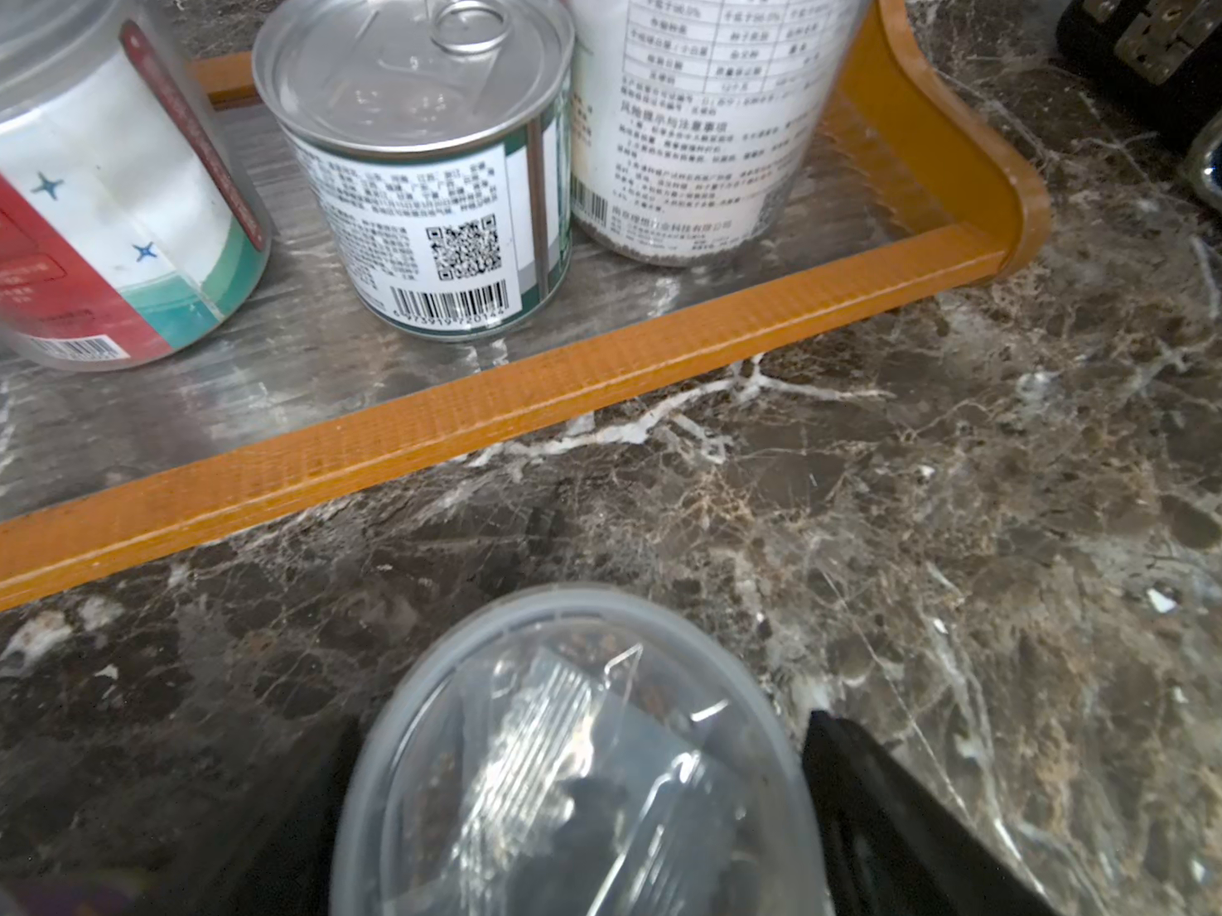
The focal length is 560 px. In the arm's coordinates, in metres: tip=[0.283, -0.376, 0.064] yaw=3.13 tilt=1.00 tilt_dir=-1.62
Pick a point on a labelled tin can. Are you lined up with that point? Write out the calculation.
Labelled tin can: at (413, 57)
Spot straight below the gripper: (573, 752)
Offset right in the image ≈ -0.044 m
Offset up in the image ≈ 0.135 m
Image right, in the arm's axes = (cos(yaw), sin(yaw)) = (cos(3.13), sin(3.13)) = (-1.000, 0.012)
Image up, in the arm's axes = (-sin(yaw), cos(yaw)) = (-0.012, -1.000)
Move = offset right × image right + offset up × image up = -0.044 × (-1.000, 0.012) + 0.135 × (-0.012, -1.000) = (0.042, -0.136) m
Goal = tip + move = (0.283, -0.376) + (0.042, -0.136) = (0.325, -0.512) m
Length of the move = √(0.042² + (-0.136)²) = 0.142 m
Lined up (within 0.02 m)? 0.142 ≥ 0.02, so no
